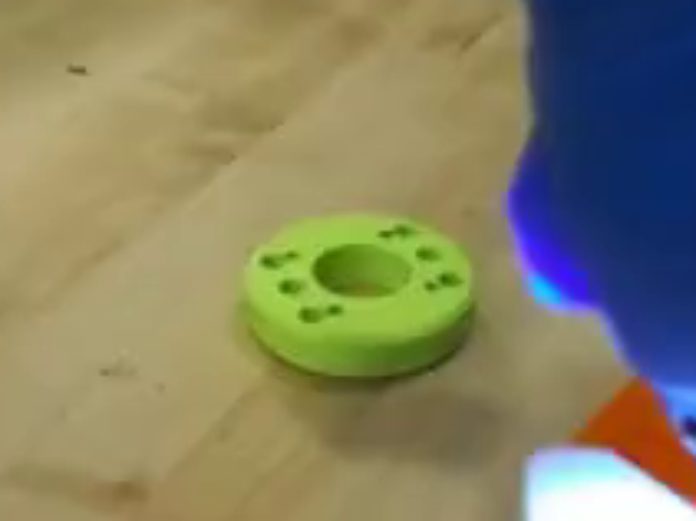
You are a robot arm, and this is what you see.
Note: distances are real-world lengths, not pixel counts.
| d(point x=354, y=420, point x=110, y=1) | 39.4 cm |
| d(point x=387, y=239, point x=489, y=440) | 10.6 cm |
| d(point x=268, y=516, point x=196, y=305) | 11.7 cm |
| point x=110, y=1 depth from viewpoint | 72.5 cm |
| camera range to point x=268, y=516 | 38.1 cm |
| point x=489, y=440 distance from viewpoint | 41.1 cm |
